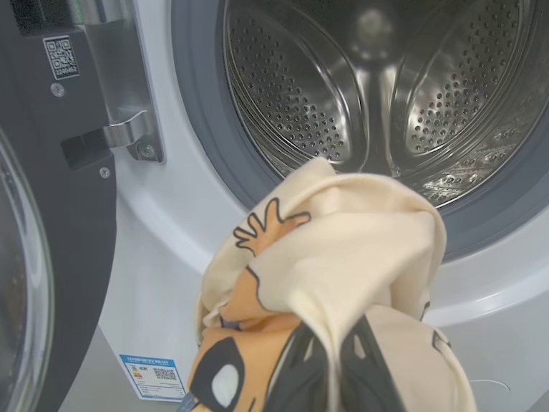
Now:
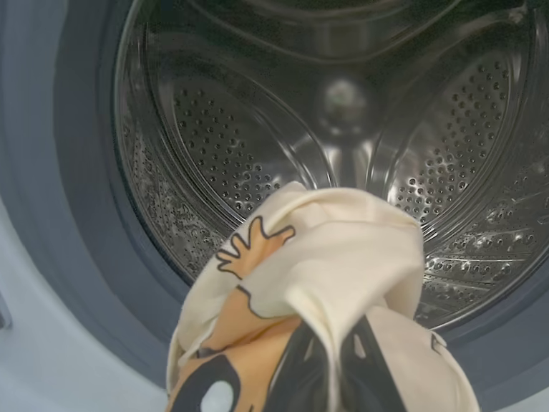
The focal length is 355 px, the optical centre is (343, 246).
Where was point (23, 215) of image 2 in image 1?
[186, 82]
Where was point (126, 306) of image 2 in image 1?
[234, 153]
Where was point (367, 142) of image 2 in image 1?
[392, 66]
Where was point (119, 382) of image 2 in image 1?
[221, 216]
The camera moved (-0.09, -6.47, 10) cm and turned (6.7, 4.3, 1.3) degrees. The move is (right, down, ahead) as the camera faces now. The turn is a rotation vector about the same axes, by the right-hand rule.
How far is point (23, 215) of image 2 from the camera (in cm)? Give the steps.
Same point in image 1: (186, 82)
Lens distortion: too large to triangulate
Depth ~ 12.8 cm
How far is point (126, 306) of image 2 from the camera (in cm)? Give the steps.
Same point in image 1: (234, 153)
Lens distortion: small
Without the rotation = (234, 153) rotated by (-6.7, -4.3, -1.3) degrees = (205, 197)
Disparity in y = 197 - 306 = -109 px
Pixels from centre = 197 - 246 = -49 px
Depth = (focal length * move down - pixels from centre * move ahead) / disparity = (355 * (-6.47) - (-49) * 10) / (-109) = (-2296.85 - (-490)) / (-109) = -1806.85 / (-109) = 16.6 cm
